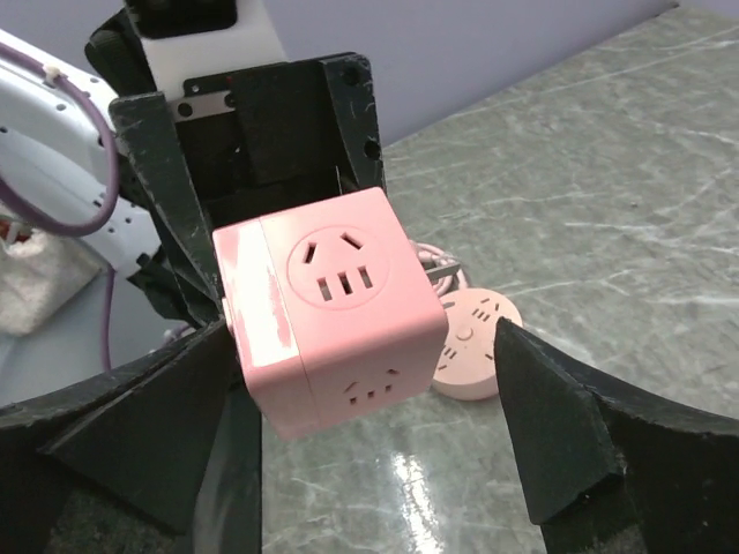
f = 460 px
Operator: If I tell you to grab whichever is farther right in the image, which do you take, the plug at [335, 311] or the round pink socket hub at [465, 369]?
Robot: the round pink socket hub
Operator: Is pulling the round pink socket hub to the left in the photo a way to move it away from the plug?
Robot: no
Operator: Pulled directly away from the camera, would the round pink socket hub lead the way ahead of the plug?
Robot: yes
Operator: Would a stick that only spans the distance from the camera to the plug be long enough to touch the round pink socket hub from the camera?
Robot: no
